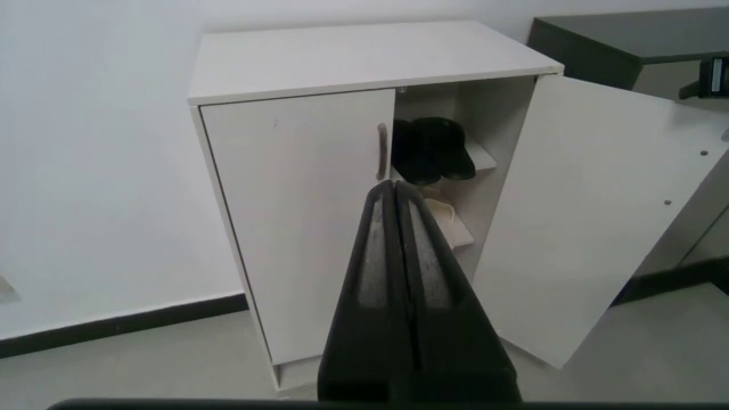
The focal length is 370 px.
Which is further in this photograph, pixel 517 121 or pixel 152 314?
pixel 152 314

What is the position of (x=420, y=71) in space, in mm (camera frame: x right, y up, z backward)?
(65, 156, -418)

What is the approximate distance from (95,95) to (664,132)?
77.1 centimetres

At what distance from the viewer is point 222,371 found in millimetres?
845

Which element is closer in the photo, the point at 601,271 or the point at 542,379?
the point at 601,271

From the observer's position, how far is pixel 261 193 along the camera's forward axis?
0.452 meters

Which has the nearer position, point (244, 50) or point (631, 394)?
point (244, 50)

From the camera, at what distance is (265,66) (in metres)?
0.422

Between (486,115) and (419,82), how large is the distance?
259 mm

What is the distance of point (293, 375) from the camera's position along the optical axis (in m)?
0.823

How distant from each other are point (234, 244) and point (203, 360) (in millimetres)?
516

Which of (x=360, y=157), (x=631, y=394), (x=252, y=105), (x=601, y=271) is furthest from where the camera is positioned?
(x=631, y=394)

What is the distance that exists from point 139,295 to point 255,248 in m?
0.514

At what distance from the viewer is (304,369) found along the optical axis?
82.9cm

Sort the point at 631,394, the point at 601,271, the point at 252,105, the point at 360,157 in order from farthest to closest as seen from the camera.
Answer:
the point at 631,394, the point at 601,271, the point at 360,157, the point at 252,105

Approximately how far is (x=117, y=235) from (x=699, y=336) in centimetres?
140.2

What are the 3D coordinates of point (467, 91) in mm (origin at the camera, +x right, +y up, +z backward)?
(190, 216, -679)

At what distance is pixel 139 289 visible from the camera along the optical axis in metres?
0.833

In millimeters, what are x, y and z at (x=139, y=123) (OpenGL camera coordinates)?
(-364, 142, -605)

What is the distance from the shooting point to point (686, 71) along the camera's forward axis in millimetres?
531

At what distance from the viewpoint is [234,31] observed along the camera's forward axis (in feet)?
1.817

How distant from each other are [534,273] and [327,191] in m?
0.396

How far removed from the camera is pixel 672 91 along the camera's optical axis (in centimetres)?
54.7
